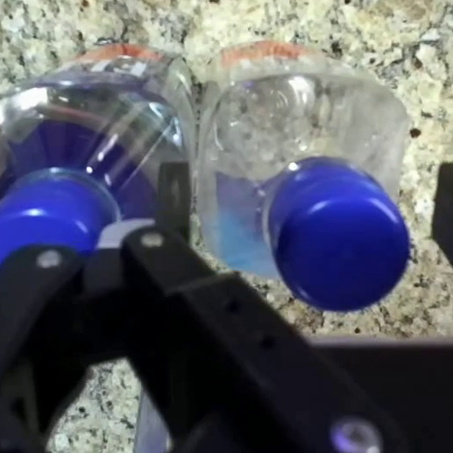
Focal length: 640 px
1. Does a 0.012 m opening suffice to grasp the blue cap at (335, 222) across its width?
No
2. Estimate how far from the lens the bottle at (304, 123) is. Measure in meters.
Roughly 0.172 m from the viewpoint.
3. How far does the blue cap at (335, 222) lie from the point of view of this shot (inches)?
It's about 5.4 in away.
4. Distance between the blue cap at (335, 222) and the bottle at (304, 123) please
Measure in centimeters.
About 4.2 cm.
